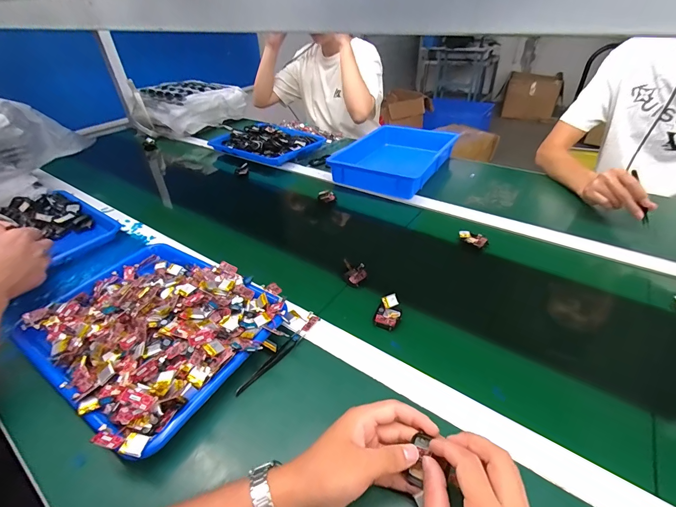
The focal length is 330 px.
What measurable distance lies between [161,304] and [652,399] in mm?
1294

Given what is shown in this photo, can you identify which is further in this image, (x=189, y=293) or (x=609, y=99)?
(x=609, y=99)

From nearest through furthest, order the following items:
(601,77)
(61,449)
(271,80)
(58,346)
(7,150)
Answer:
(61,449), (58,346), (7,150), (601,77), (271,80)

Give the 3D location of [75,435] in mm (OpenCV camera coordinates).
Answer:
(-289, 200, 366)

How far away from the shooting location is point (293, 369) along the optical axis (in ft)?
1.441

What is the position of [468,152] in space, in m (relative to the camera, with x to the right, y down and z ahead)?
(0.937, -0.725, 2.390)

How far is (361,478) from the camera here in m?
0.282

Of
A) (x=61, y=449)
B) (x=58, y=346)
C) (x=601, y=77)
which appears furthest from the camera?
(x=601, y=77)

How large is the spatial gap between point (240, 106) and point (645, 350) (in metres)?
1.554

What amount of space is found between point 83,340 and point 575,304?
124.2 centimetres

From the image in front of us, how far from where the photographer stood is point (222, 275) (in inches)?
20.59

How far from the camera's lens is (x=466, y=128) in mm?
2312

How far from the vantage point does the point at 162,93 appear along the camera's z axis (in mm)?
1146

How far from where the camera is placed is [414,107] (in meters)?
2.451

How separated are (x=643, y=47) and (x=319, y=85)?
34.84 inches

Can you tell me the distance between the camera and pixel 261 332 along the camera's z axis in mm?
440

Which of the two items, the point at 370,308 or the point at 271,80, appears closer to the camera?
the point at 370,308

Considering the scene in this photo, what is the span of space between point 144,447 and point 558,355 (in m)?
1.221

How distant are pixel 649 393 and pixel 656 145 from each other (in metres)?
0.704

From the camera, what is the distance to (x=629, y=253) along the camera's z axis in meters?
0.608

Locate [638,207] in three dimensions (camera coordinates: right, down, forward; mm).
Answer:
(559, -85, 617)

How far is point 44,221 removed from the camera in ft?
2.290

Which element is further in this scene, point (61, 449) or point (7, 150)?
point (7, 150)
